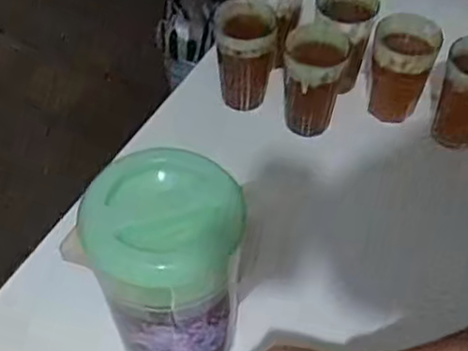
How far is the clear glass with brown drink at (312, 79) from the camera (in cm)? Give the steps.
Edges: (323, 21), (298, 136)
Real size ≈ 14.4 cm
Size in pixels = √((323 - 298)² + (136 - 21)²) = 118 px
Focal length ≈ 660 px
Depth = focal length · real size / size in pixels = 660 · 14.4 / 118 = 80.5 cm
